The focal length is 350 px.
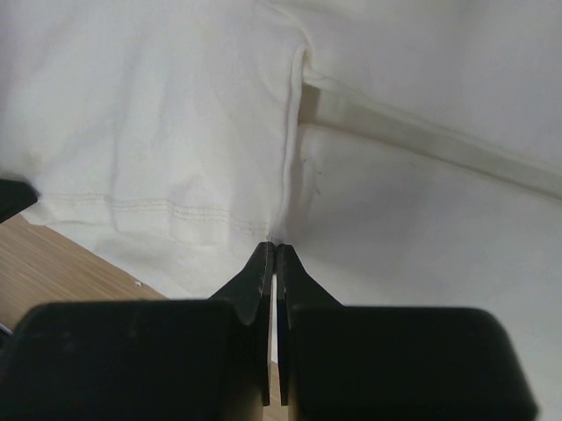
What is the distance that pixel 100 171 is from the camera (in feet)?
0.596

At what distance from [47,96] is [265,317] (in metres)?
0.179

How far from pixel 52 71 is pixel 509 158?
20.6 centimetres

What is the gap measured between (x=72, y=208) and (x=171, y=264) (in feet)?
0.227

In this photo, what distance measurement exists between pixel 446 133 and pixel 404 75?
0.024 m

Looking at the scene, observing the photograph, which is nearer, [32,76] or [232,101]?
[232,101]

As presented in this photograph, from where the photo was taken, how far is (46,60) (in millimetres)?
171

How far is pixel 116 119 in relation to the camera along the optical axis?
0.544 feet

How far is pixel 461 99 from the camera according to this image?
10.8 centimetres

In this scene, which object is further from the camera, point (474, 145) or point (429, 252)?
point (429, 252)

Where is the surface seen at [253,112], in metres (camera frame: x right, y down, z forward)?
(-0.011, -0.038, 0.135)

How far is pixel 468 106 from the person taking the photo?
0.108m

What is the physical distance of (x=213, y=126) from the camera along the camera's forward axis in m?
0.143

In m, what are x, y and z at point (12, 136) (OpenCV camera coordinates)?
(-0.156, -0.043, 0.197)

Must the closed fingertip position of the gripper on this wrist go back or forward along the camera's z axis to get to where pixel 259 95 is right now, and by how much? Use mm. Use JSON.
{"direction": "back", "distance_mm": 18}

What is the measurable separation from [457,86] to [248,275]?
0.287ft

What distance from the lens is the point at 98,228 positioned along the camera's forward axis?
207mm

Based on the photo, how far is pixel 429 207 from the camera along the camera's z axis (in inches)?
4.92

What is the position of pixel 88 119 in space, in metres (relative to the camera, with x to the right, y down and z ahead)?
(-0.099, -0.046, 0.174)

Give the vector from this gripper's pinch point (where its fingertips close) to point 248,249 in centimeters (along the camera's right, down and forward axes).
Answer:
(-1.3, 0.0, 1.1)

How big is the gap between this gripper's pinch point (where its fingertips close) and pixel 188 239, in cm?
5.2

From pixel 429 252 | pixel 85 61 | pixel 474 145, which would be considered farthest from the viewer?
pixel 85 61

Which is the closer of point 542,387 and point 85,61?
point 542,387

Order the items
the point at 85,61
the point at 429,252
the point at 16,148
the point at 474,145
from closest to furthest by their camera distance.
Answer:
1. the point at 474,145
2. the point at 429,252
3. the point at 85,61
4. the point at 16,148

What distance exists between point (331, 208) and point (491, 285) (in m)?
0.066

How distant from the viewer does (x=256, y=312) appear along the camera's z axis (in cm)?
7.3

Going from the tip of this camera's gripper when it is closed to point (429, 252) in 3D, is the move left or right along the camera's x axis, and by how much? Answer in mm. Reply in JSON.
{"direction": "right", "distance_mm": 60}
